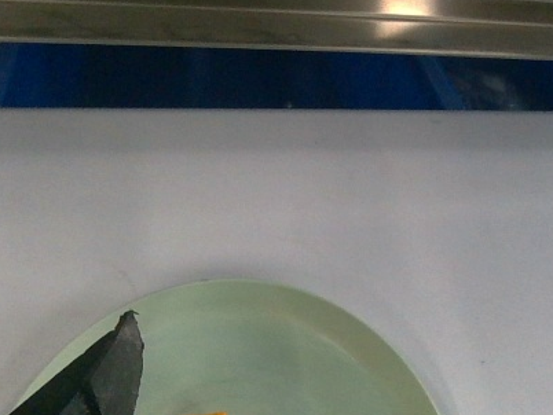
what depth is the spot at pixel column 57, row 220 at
Looks like 0.277 metres.

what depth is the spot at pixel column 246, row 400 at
Looks like 0.238 metres.

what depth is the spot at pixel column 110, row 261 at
Looks like 0.268 metres.

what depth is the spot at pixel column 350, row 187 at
Looks like 0.310 metres.

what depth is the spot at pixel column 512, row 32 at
Looks like 0.267 metres.

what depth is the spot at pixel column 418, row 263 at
Looks like 0.291 metres.

